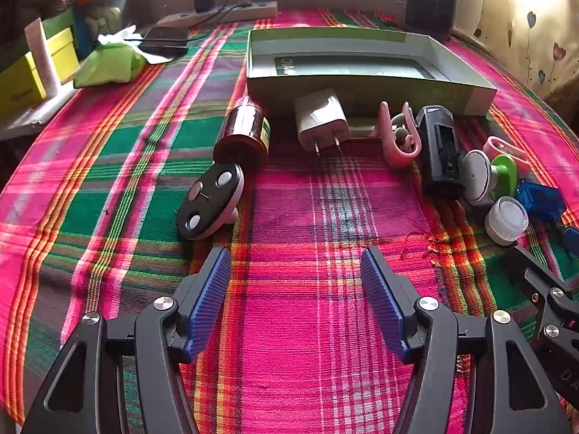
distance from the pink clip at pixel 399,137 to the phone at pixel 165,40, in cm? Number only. 34.5
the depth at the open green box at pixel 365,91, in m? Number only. 0.191
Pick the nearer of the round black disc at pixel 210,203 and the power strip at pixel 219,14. round black disc
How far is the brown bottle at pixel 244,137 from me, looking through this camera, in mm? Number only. 139
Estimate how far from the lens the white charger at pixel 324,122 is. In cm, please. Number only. 16.1
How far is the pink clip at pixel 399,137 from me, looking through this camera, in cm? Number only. 16.3
